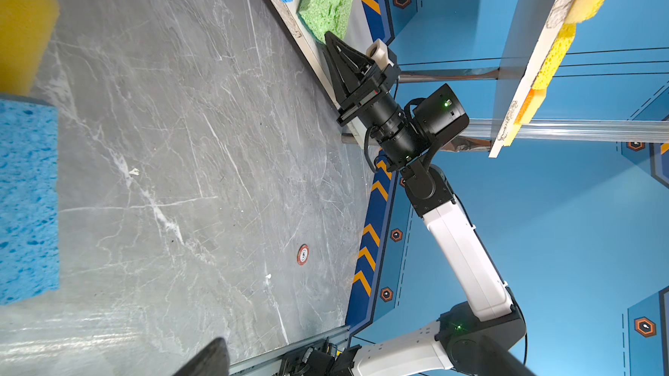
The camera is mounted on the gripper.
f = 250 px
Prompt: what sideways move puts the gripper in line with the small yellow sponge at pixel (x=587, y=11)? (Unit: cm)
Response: 21.0 to the right

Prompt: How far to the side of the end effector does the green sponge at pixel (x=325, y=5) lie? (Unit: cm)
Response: 3.1 to the left

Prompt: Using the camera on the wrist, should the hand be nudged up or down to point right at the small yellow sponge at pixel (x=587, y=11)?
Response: up

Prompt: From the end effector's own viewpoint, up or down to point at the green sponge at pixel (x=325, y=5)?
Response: up

